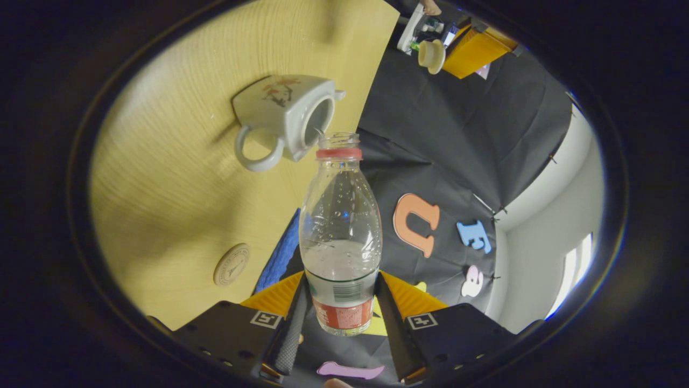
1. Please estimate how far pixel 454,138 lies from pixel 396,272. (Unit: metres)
approx. 0.873 m
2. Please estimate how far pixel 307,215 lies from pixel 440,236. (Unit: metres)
approx. 0.943 m
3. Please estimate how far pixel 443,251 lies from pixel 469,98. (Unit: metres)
approx. 1.143 m
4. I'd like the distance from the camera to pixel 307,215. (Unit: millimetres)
approx. 107 mm
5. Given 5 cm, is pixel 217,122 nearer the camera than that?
no
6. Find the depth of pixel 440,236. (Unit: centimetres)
approx. 83.8 cm
